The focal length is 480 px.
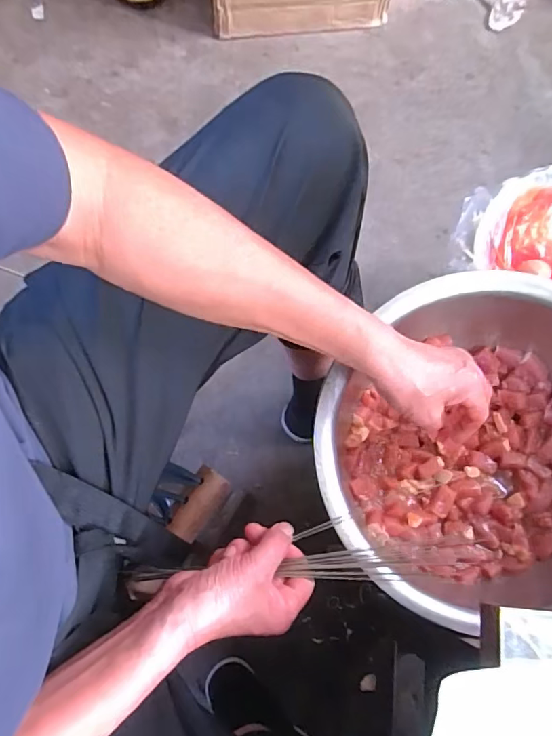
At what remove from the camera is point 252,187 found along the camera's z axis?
363 millimetres

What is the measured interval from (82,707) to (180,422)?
0.214 meters

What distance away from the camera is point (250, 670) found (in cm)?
63.0

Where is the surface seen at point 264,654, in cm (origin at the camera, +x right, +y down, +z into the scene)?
(-1.8, 43.0, 65.4)

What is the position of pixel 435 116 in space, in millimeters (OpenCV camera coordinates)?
(305, -464, 990)

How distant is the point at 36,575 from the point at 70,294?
0.210 m

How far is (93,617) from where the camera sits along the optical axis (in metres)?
0.338

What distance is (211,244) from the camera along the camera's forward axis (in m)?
0.324

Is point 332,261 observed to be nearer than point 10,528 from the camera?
No

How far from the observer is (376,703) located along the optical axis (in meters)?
0.614

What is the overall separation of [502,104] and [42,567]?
3.645 ft

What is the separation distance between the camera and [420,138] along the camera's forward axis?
97.1 centimetres

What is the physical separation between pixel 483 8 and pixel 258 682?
1306 mm

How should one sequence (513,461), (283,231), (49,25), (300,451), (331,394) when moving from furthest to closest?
(49,25), (300,451), (513,461), (331,394), (283,231)

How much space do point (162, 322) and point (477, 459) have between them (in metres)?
0.340

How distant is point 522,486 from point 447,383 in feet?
0.595

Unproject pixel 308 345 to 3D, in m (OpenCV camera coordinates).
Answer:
(0.026, -0.014, 0.376)

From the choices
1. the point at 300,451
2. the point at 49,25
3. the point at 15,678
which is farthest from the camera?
the point at 49,25

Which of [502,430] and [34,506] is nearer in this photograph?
[34,506]

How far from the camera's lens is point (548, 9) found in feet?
3.531

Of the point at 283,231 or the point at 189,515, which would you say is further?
the point at 189,515

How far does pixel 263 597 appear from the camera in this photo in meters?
0.333

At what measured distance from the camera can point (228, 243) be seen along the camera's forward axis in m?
0.329
